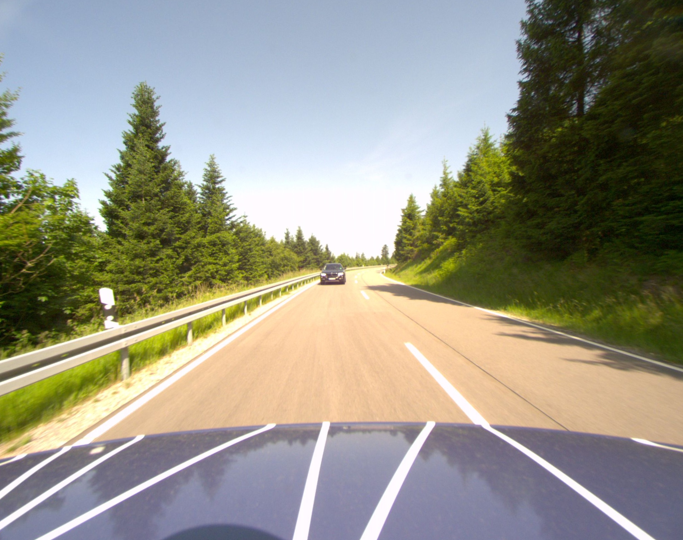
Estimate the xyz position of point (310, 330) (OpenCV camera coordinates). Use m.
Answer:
(-0.83, 1.57, 7.95)

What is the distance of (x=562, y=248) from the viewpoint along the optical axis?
1352 cm

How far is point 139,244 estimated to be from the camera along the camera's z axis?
16350mm

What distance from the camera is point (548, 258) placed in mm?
13280

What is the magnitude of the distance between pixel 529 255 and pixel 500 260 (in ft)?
16.2

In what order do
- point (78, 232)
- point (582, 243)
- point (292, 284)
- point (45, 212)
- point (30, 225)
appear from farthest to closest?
1. point (292, 284)
2. point (582, 243)
3. point (78, 232)
4. point (45, 212)
5. point (30, 225)

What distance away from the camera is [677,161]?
27.5ft

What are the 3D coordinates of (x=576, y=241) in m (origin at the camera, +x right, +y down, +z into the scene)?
(9.50, -1.16, 13.12)

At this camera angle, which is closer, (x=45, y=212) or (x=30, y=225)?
(x=30, y=225)

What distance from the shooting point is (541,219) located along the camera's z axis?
13.2 metres

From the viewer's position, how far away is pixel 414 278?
1230 inches

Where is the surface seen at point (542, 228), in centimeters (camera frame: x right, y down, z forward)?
(811, -167, 1305)

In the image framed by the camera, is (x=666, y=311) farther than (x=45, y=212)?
No

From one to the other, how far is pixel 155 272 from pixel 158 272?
0.86 meters

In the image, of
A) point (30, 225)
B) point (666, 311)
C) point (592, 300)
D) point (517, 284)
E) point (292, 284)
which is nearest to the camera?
point (30, 225)

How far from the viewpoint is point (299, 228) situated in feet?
202

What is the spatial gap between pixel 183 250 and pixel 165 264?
3.31 m

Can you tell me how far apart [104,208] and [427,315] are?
1801 cm

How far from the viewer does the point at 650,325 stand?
24.5 ft

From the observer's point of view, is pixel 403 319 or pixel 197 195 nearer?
pixel 403 319

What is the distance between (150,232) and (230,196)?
45.0 ft

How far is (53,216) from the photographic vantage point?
337 inches

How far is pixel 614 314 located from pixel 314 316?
8.33 metres
